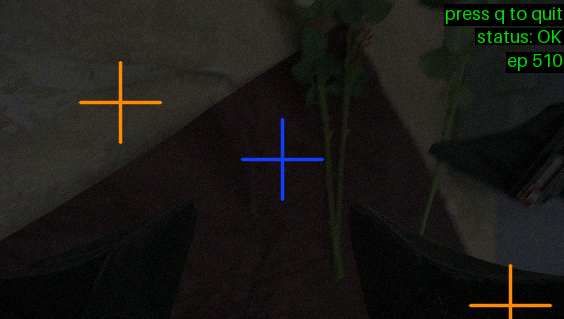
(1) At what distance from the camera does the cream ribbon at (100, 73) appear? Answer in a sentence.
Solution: It's roughly 26.8cm from the lens.
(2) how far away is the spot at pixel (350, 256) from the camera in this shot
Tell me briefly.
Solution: Around 43.6cm.
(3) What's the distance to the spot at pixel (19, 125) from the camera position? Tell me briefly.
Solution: 23.9cm.
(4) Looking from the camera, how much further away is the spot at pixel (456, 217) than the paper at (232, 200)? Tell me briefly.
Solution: About 27.9cm.
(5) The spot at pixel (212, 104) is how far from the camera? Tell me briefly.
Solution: Roughly 32.8cm from the viewpoint.
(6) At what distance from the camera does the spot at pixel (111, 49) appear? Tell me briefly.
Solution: Estimated at 27.6cm.
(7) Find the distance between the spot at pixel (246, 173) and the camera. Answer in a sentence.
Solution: The spot at pixel (246, 173) sits about 33.4cm away.
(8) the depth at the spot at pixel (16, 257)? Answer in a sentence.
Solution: The depth is 22.9cm.
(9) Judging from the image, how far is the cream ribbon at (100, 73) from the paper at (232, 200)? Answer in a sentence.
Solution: They're about 17.9cm apart.
